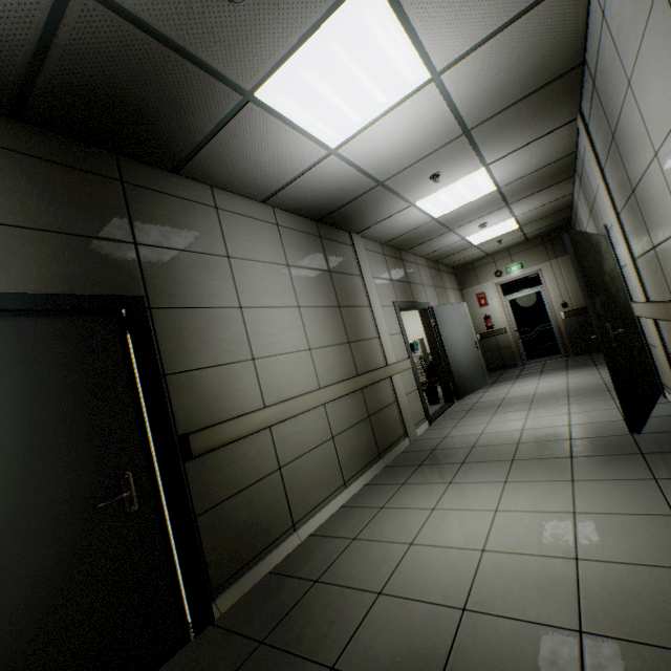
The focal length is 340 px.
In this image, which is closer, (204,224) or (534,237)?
(204,224)

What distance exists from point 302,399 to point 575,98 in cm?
399

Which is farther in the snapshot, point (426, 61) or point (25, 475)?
point (426, 61)

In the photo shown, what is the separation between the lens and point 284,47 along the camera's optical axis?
79.4 inches

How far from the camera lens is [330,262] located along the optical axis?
14.8 feet

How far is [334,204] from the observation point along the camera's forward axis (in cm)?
415

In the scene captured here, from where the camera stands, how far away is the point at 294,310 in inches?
143

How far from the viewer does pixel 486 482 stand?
119 inches

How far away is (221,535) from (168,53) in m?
3.02

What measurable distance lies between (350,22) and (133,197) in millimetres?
1871

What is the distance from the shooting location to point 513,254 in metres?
9.38

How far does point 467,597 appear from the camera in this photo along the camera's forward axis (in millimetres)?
1794

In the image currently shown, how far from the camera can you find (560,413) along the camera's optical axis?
4.42 meters

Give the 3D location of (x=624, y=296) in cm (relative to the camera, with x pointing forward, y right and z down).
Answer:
(408, 351, -48)

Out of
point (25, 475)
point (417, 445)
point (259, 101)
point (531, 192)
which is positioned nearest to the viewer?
point (25, 475)

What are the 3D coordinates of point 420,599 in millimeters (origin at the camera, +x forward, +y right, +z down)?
(1866, 475, 1467)

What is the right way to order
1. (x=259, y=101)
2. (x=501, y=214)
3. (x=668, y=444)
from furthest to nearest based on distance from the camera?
(x=501, y=214) → (x=668, y=444) → (x=259, y=101)

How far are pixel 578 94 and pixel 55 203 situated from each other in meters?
4.52

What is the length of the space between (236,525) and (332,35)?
3316 millimetres

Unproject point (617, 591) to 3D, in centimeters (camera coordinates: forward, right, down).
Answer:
(158, 133, 121)

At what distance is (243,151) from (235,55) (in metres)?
0.85

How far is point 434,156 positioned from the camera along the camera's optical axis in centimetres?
367
